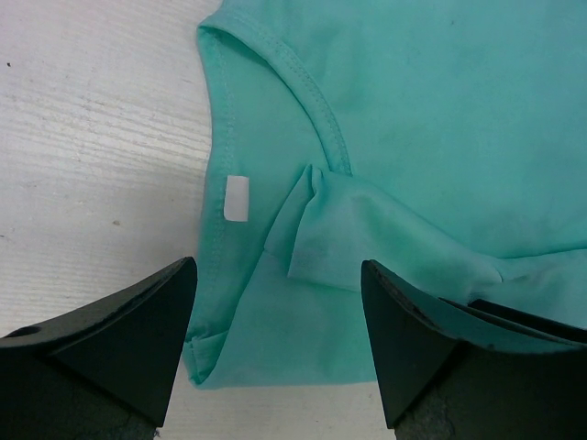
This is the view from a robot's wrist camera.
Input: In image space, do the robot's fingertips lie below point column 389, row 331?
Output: No.
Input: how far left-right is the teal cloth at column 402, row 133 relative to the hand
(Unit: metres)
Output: Right: 0.076 metres.
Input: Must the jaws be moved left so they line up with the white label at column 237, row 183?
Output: Yes.
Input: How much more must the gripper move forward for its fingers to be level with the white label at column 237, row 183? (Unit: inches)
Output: 2.6 inches.
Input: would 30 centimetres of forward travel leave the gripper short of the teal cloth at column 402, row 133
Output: No.
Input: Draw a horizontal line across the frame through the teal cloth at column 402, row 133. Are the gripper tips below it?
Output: Yes.
